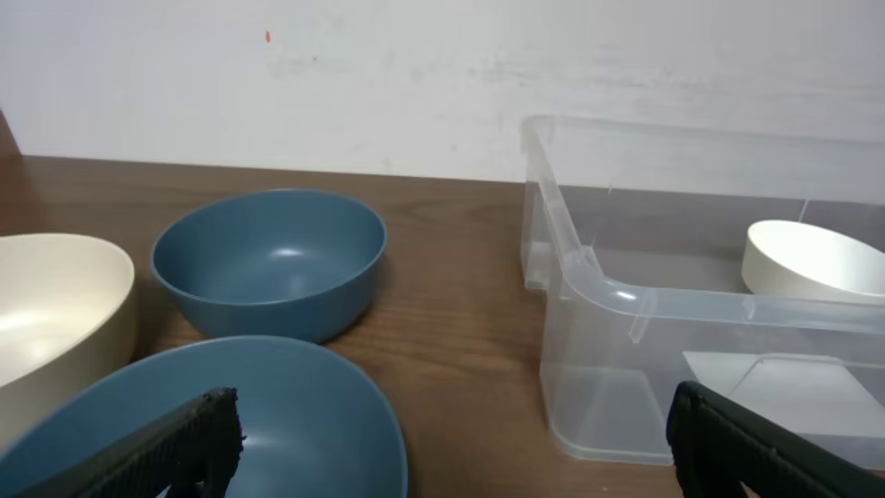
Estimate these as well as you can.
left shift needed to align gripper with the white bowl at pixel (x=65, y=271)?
yep

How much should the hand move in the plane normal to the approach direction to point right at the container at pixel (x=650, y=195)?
right: 20.1 centimeters / down: 7.3 centimeters

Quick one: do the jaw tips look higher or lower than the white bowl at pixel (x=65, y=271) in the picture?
lower

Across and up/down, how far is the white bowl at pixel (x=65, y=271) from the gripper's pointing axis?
left: 28.5 centimeters / down: 8.9 centimeters

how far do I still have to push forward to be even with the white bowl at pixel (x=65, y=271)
22.0 centimeters

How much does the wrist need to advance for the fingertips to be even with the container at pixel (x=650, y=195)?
34.8 centimeters

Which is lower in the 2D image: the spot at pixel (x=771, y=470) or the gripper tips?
the spot at pixel (x=771, y=470)

